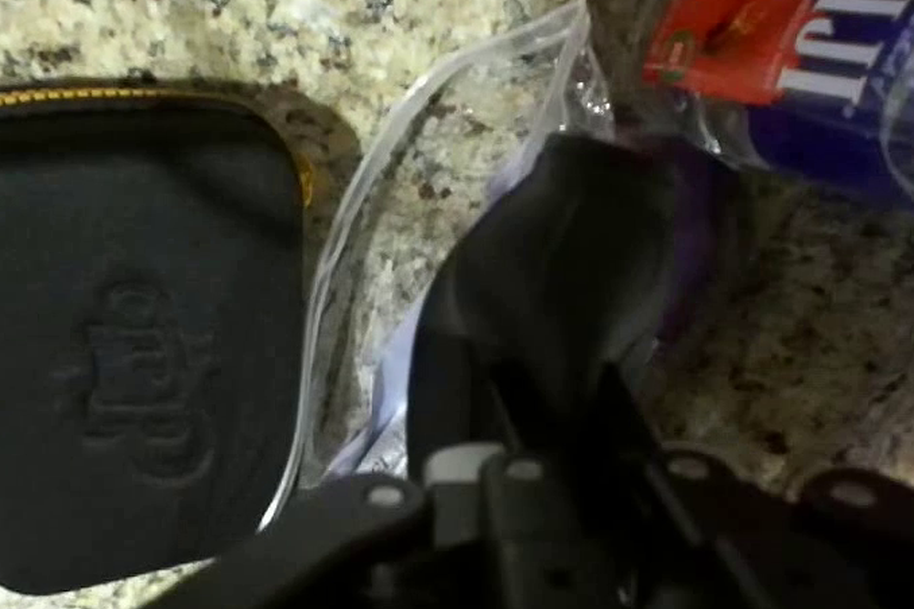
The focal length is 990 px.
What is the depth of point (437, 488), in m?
0.13
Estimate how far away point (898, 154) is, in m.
0.24
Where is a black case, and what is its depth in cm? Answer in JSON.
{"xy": [111, 198], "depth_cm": 24.1}
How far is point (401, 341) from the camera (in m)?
0.33
